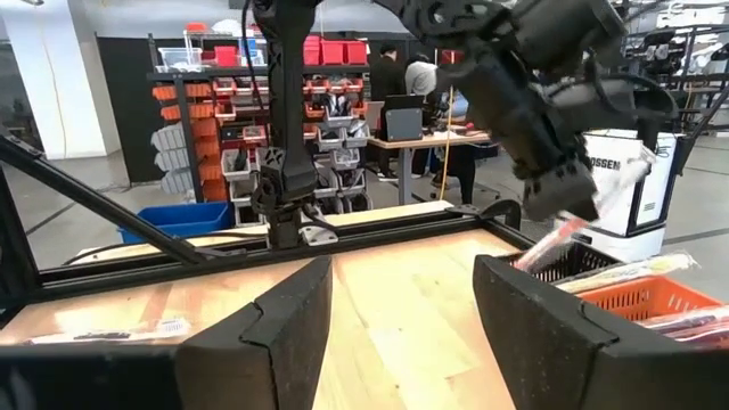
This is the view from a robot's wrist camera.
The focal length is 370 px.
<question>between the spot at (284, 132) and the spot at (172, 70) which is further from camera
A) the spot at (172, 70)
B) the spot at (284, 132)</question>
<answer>A)</answer>
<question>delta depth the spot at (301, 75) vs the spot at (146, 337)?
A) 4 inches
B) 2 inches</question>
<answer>A)</answer>
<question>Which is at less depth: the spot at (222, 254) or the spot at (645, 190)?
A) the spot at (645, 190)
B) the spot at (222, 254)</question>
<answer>B)</answer>
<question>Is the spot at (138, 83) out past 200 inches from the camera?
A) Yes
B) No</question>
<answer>B)</answer>
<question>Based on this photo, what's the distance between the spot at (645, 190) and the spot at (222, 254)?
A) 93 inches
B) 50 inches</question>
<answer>A)</answer>
